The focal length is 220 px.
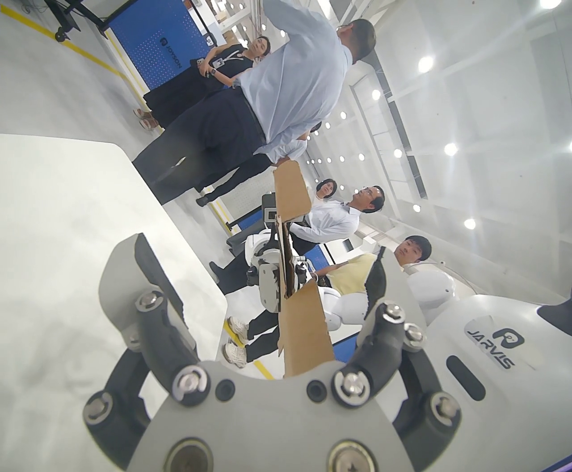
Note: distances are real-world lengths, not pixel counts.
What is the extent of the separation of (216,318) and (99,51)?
3.197 m

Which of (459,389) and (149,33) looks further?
(149,33)

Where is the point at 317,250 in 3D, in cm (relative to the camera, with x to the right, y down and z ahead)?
(68.9, 17.2, 335.0)

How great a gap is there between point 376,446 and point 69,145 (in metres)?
0.622

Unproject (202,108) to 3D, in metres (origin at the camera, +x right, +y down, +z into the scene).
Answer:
(-0.347, -0.641, 1.020)

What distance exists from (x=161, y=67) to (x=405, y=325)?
3610mm

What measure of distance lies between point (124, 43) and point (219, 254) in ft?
9.432

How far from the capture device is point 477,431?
22.8 centimetres

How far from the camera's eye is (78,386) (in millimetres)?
245

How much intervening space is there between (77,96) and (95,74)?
2.169 feet

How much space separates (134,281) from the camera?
0.263 feet

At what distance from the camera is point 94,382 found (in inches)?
10.44

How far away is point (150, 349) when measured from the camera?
0.064m

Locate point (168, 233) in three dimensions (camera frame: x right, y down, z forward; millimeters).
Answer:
(-305, -19, 616)

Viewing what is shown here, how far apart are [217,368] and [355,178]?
21.198ft

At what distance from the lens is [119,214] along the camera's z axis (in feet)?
1.530

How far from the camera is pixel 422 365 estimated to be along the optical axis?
0.070m

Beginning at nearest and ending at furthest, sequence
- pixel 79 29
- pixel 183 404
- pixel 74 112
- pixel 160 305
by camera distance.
pixel 183 404
pixel 160 305
pixel 74 112
pixel 79 29

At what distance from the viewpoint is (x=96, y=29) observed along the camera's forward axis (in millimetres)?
2268

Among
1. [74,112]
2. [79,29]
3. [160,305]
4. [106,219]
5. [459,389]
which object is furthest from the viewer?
[79,29]

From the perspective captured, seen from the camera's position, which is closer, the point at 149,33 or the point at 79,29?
the point at 79,29

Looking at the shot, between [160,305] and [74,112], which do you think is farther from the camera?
[74,112]

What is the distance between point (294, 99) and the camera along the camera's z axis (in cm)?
101.9
